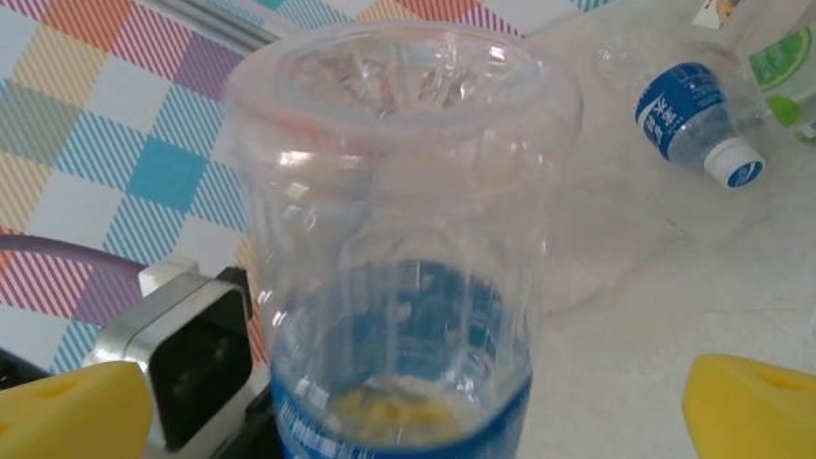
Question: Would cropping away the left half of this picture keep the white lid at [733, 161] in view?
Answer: yes

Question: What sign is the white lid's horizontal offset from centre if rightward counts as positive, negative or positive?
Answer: positive

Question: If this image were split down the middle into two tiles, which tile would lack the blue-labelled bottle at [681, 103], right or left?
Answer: left

